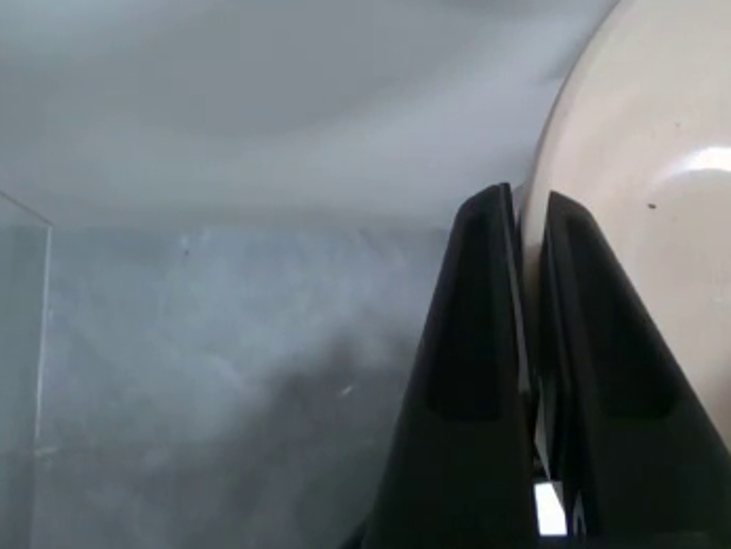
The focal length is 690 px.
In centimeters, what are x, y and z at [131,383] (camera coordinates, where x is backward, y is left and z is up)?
(-80.3, 25.1, -11.9)

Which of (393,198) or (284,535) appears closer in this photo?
(393,198)

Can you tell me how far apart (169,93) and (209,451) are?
53.0 centimetres

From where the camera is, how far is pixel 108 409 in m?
0.799

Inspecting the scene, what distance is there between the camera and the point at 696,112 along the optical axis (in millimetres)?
162

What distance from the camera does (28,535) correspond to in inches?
30.46

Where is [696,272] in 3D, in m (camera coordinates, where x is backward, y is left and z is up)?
(-0.173, -0.089, 0.000)

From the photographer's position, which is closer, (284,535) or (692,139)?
(692,139)

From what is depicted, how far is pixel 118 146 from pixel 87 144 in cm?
1.9

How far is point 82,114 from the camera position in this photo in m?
0.401

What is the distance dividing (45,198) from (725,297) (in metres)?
0.555

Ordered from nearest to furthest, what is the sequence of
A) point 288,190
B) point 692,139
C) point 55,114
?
point 692,139 → point 55,114 → point 288,190

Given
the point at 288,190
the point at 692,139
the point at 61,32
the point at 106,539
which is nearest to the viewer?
the point at 692,139

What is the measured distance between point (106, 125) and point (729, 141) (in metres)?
0.355

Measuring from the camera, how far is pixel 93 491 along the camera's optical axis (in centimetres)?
79.0

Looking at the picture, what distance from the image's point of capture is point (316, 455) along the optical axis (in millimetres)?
822

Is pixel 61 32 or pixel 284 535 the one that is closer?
pixel 61 32

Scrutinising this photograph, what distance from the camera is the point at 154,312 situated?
0.813 m

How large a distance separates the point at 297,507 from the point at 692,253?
2.343 ft

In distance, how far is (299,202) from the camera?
62.6 centimetres

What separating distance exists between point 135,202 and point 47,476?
1.135ft

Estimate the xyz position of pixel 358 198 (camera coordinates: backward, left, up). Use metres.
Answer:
(-0.619, 0.004, 0.067)

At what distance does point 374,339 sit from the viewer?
2.765 feet
